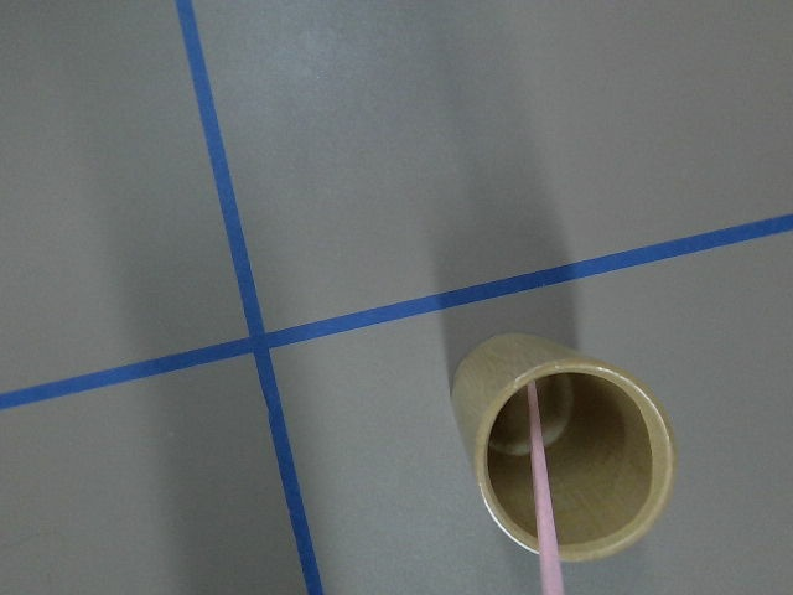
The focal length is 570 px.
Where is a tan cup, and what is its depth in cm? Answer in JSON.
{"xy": [607, 433], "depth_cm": 28.8}
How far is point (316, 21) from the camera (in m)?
0.35
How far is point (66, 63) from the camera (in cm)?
36.0
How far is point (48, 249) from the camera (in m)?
0.36
